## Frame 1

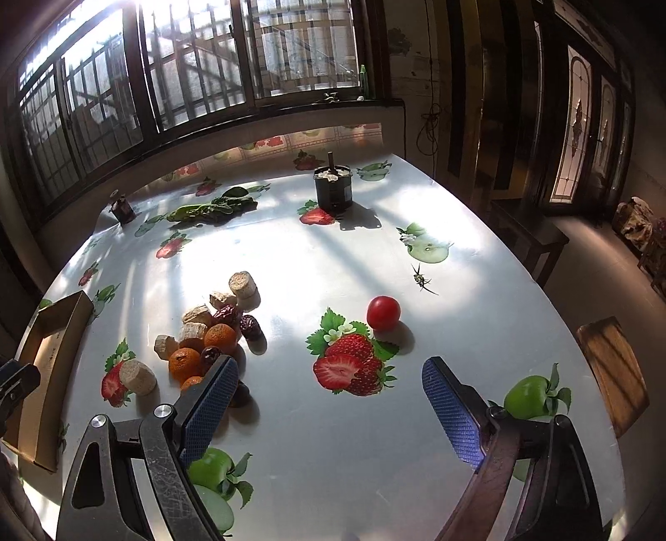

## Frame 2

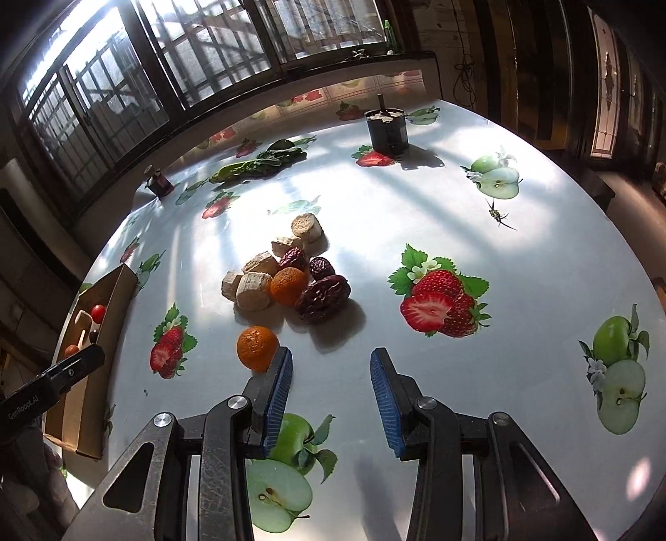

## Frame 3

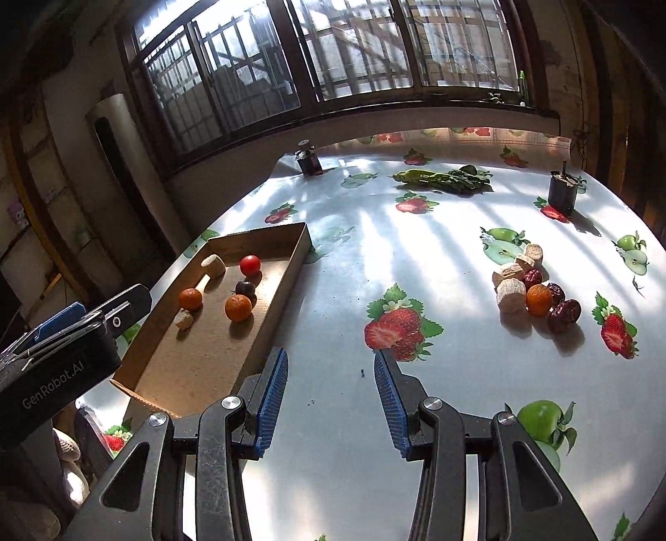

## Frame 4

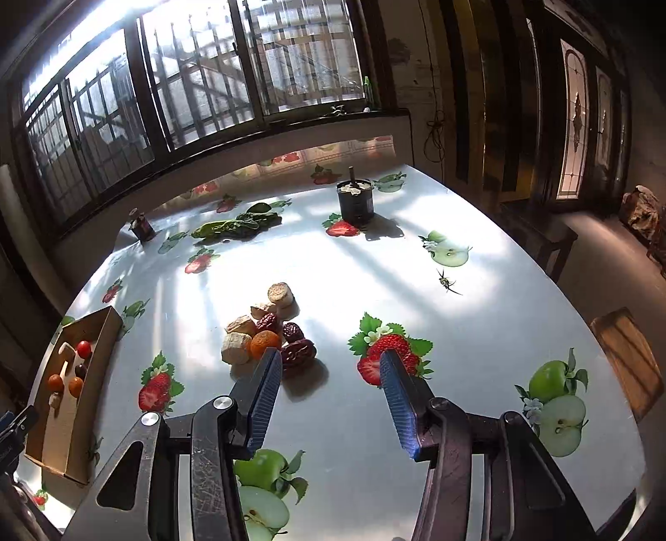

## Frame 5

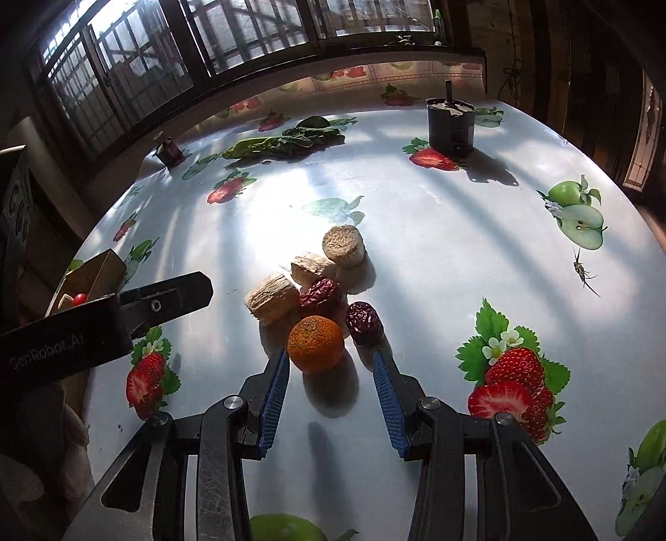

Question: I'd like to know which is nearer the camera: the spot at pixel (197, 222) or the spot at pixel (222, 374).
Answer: The spot at pixel (222, 374), by the look of it.

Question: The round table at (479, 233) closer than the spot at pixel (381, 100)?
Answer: Yes

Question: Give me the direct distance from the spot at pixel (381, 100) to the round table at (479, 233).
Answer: Straight line: 39.3 cm.

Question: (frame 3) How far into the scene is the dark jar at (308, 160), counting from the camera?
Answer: About 63.9 cm from the camera.

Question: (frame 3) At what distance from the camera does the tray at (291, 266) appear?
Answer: Looks like 30.2 cm.

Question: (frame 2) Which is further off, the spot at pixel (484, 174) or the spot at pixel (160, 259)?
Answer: The spot at pixel (160, 259) is the farther one.

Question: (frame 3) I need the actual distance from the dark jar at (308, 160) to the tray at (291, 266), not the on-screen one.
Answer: I'd say 46.7 cm.

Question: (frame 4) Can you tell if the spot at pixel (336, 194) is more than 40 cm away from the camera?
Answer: Yes

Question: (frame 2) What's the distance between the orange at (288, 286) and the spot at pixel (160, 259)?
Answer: I get 28.1 cm.

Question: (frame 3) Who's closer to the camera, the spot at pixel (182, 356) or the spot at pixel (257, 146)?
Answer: The spot at pixel (182, 356) is closest.

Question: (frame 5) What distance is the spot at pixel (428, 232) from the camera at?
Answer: Depth: 18.2 cm.

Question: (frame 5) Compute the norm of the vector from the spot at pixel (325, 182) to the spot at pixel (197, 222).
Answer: roughly 16.0 cm

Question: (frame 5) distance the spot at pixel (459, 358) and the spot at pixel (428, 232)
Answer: It comes to 10.0 cm.

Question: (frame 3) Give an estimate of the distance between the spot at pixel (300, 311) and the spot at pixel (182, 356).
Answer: Looks like 16.0 cm.

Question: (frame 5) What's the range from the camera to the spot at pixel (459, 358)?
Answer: 12.5 cm, roughly.

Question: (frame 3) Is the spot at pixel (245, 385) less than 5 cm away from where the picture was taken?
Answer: No

